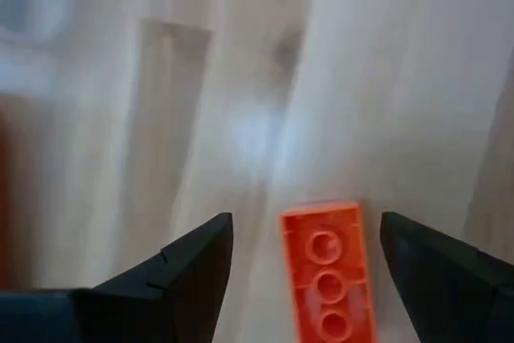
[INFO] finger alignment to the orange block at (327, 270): 0.010 metres right; 0.023 metres down.
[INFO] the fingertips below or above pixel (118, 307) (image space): Above.
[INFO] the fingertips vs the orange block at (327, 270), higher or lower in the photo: Higher.
